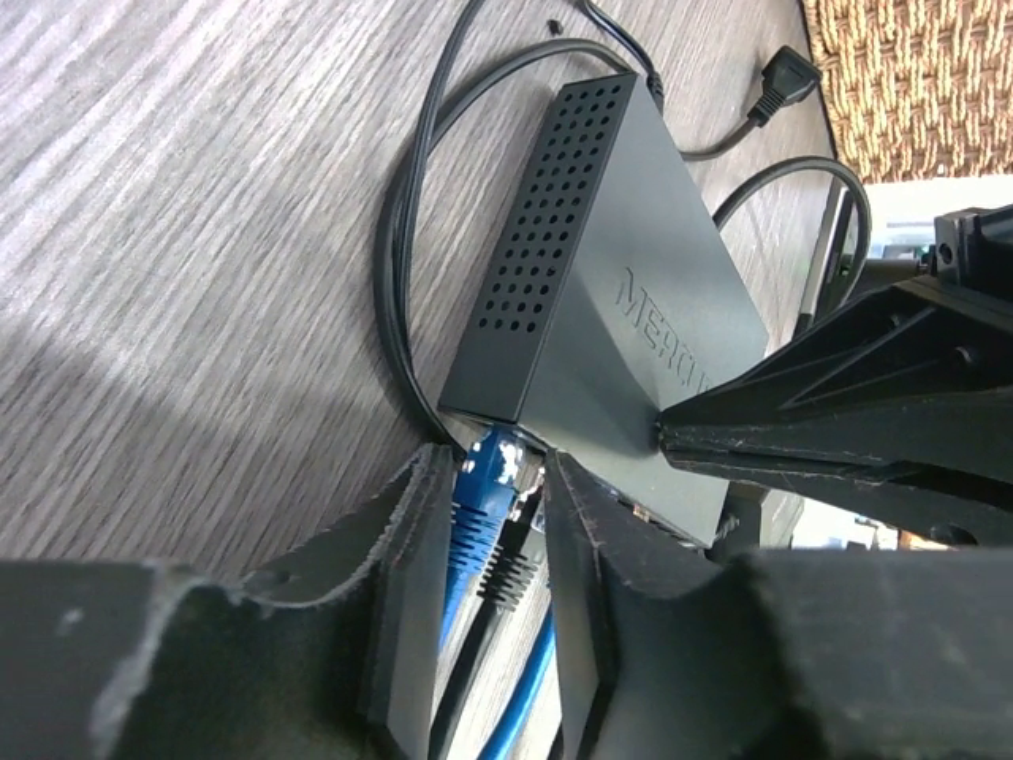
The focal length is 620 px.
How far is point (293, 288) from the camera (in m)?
0.12
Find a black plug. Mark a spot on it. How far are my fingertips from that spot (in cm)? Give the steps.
Where the fingertips would meet: pixel (494, 459), depth ≈ 14.9 cm
Black plug: pixel (789, 75), depth ≈ 31.8 cm
Forward = object depth − fingertip depth = 31.8 − 14.9 = 16.9 cm
Right of the fingertips ≈ 14.8 cm
Down from the fingertips ≈ -17.7 cm
Total distance = √(forward² + right² + down²) = √(16.9² + 14.8² + (-17.7)²) = 28.6 cm
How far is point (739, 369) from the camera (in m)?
0.25
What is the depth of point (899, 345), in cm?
16.5
